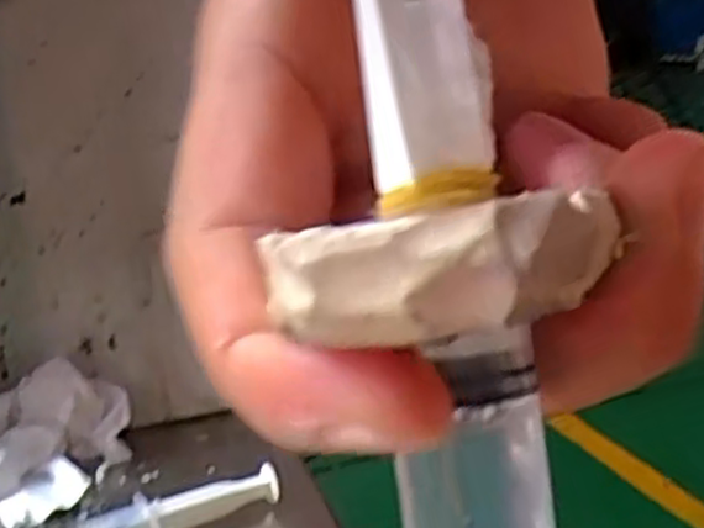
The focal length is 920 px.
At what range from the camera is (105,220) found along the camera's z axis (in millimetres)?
450

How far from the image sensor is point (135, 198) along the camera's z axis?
0.452m

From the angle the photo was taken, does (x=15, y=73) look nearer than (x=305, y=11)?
No

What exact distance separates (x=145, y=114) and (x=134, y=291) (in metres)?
0.089

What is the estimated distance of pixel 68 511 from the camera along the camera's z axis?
408 millimetres

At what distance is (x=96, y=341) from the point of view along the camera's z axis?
18.32 inches

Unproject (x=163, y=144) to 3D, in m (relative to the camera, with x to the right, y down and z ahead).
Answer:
(-0.092, -0.058, 0.449)

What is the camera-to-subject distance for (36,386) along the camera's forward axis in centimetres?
44.3

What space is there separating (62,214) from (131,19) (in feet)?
0.324

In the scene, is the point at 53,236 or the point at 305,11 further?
the point at 53,236

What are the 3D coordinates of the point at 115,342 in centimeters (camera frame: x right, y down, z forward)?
(-12.1, 4.0, 46.8)

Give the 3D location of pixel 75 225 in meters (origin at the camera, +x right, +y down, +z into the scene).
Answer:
(-0.135, -0.019, 0.447)

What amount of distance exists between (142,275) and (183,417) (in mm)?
80

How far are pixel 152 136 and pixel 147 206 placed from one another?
1.36 inches

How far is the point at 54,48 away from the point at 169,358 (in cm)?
16.2

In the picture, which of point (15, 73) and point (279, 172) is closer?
point (279, 172)

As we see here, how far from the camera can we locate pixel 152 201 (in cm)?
45.4

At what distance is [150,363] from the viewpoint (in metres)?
0.473

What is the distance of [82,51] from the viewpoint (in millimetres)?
427

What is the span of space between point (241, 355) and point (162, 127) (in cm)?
36.8

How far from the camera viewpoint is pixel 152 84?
1.447ft
